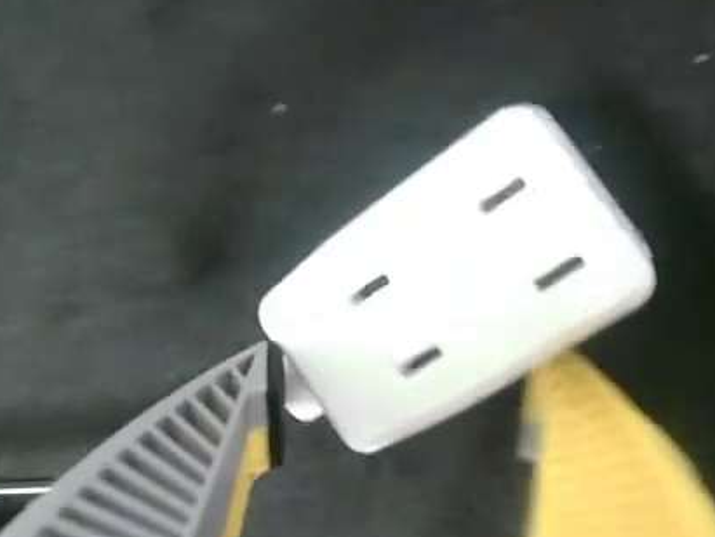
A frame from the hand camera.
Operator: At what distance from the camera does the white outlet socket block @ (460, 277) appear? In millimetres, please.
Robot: 110 millimetres.
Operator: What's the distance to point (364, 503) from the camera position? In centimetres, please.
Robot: 13.0 centimetres.
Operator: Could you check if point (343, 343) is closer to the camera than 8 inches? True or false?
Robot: True.
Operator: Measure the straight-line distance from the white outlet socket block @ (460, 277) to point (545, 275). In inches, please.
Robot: 0.4 inches.
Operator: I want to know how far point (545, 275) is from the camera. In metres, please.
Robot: 0.107 metres.
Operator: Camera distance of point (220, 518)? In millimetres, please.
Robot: 99 millimetres.
